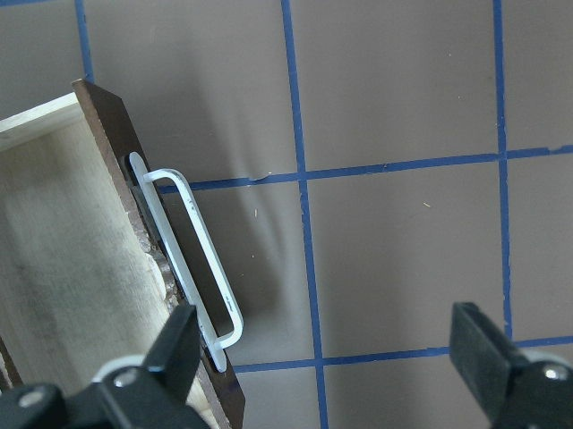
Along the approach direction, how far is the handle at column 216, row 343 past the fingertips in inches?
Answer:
approximately 7 inches
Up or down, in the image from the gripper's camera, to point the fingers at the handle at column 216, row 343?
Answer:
down
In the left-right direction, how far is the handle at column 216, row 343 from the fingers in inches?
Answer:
left by 3 inches
